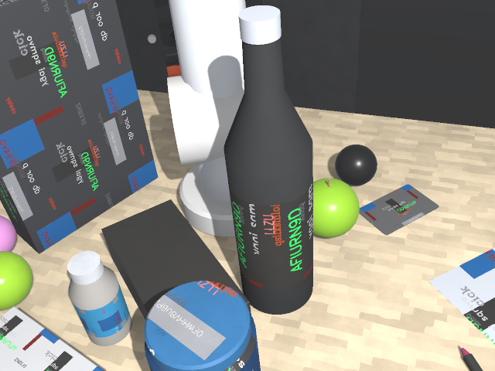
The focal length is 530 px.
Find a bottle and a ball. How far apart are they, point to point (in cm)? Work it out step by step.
Bottle: at (270, 175), depth ≈ 42.4 cm
Ball: at (356, 165), depth ≈ 64.9 cm
Offset across the image ≈ 11.7 cm
Depth offset = 64.9 − 42.4 = 22.5 cm
Distance = √(offset across the image² + depth offset²) = √(11.7² + 22.5²) = 25.4 cm
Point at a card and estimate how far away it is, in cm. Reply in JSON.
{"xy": [397, 209], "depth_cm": 64.4}
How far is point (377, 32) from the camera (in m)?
2.529
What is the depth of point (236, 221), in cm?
48.4
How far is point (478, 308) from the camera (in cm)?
52.6
